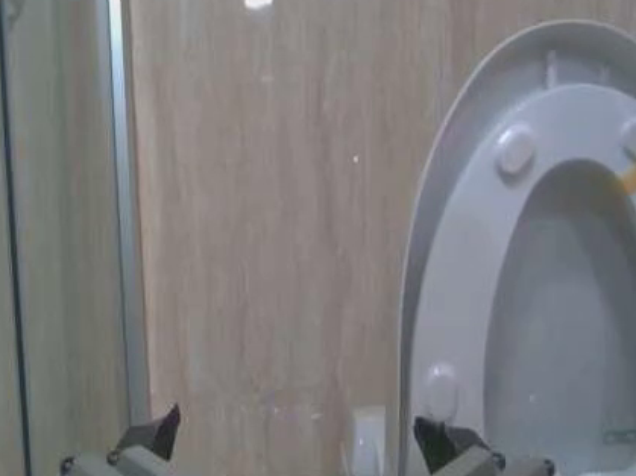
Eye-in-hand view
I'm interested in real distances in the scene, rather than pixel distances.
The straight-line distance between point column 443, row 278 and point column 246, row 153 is 46.7 cm.
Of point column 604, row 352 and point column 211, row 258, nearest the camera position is point column 604, row 352.
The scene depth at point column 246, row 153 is 94.3 cm.
